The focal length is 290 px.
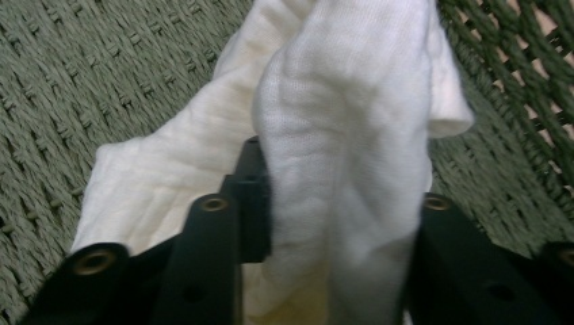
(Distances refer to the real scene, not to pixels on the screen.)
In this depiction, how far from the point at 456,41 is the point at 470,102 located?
0.092 feet

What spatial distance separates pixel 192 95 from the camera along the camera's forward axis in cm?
12.8

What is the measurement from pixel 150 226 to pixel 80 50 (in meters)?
0.09

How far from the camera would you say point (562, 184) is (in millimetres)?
127

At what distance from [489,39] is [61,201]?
7.46 inches

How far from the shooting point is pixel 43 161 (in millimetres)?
126

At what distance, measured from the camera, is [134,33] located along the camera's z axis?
133 mm

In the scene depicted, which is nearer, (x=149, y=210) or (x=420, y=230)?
(x=420, y=230)

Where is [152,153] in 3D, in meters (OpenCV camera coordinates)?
(-0.049, -0.003, 0.107)

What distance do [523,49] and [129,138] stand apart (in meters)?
0.16

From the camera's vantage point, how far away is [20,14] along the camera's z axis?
0.434 feet

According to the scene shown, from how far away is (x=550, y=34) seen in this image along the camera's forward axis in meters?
0.10

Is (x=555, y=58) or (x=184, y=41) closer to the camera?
(x=555, y=58)

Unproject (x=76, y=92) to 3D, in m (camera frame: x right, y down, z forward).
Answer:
(-0.094, -0.031, 0.130)

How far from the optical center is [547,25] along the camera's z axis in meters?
0.10

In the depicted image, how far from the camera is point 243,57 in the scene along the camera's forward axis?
0.11 metres
